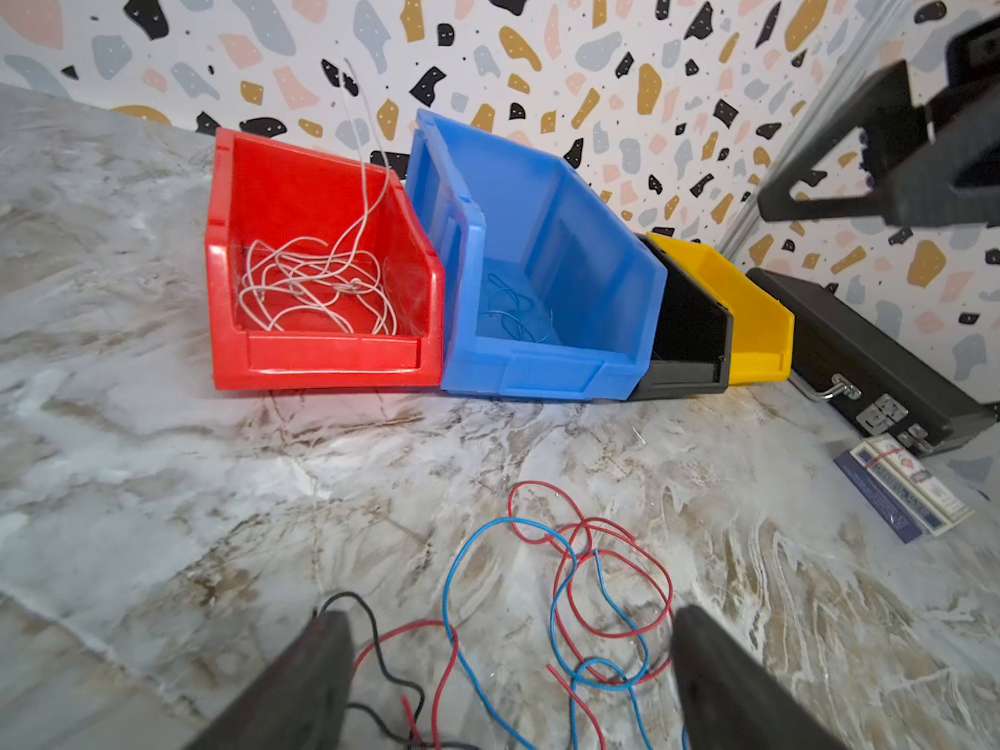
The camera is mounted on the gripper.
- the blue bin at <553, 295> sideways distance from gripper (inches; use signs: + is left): -1.6
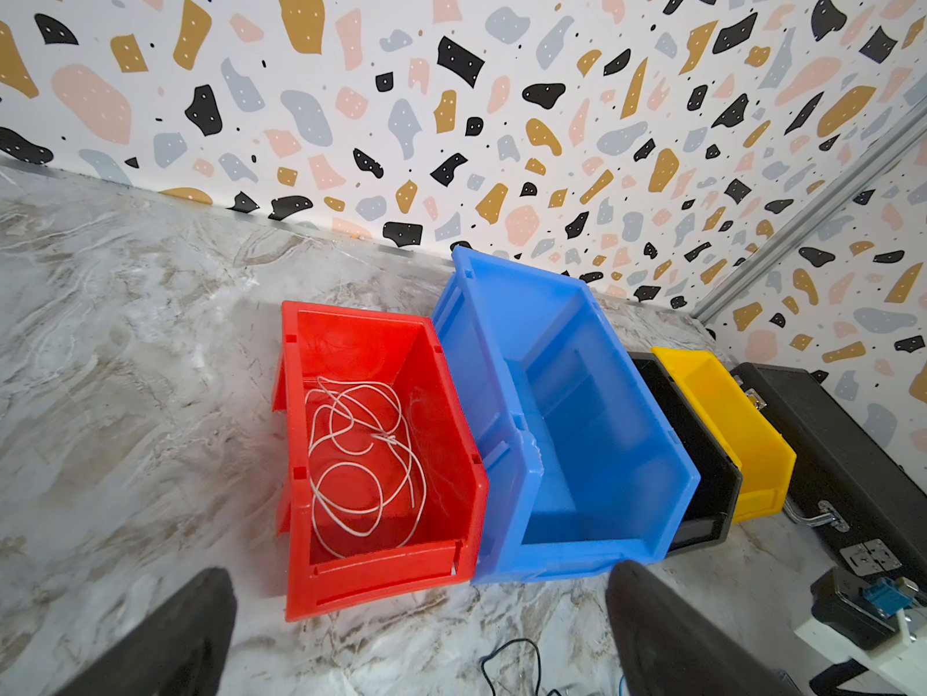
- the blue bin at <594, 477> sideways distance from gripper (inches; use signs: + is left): -6.1
